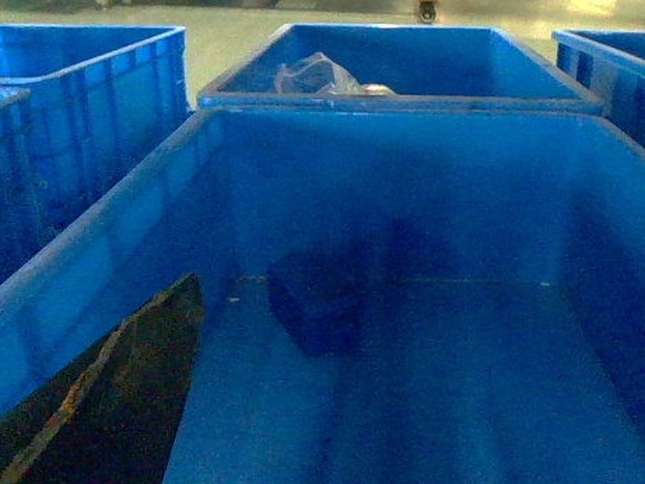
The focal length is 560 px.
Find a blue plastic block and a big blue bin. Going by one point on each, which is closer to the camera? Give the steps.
Blue plastic block: at (502, 73), depth ~ 80.6 cm
Big blue bin: at (459, 416), depth ~ 37.3 cm
Depths: 37.3 < 80.6
Closer to the camera: big blue bin
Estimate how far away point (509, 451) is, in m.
0.350
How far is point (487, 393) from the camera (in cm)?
39.1
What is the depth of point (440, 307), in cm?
47.5
